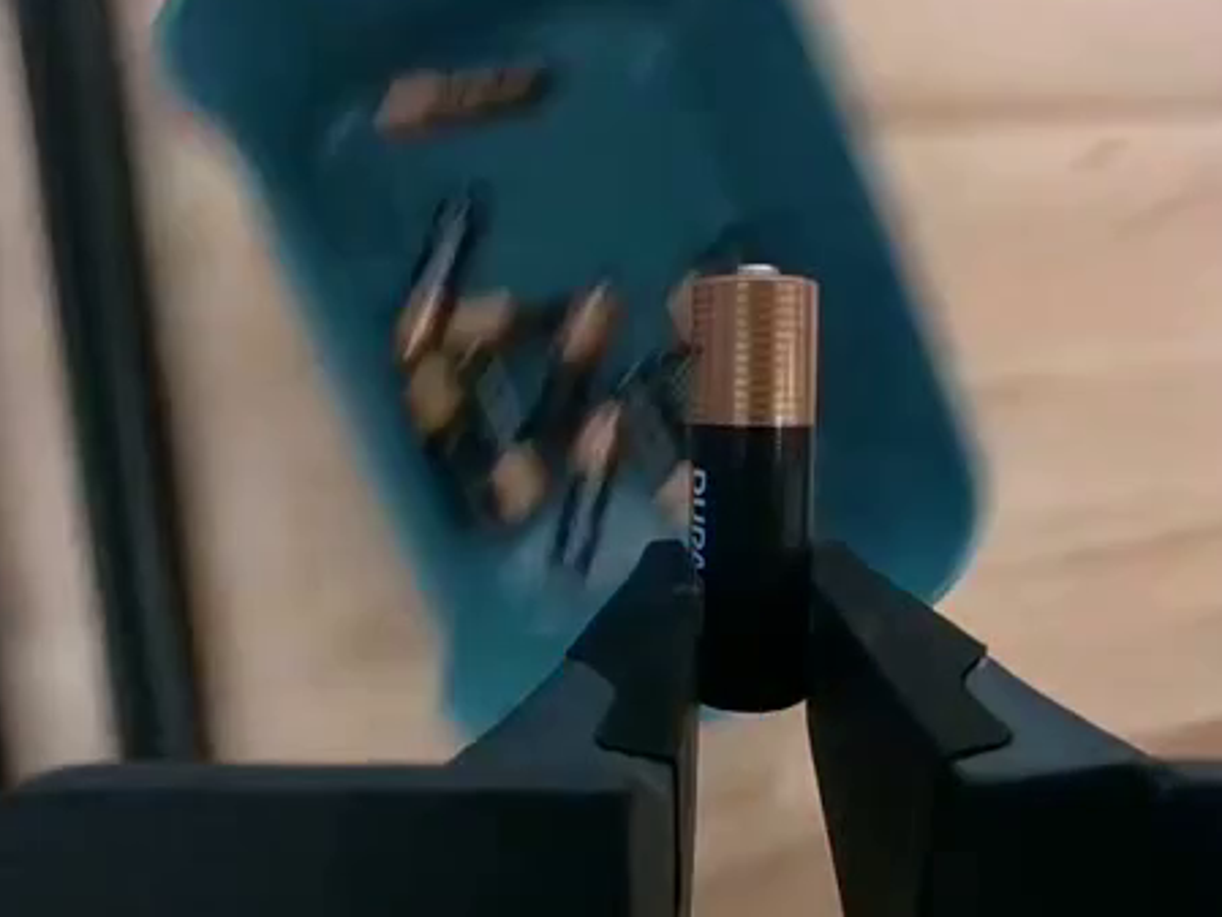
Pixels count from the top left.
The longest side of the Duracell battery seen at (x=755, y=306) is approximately 0.05 m.
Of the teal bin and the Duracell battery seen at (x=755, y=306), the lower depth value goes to the Duracell battery.
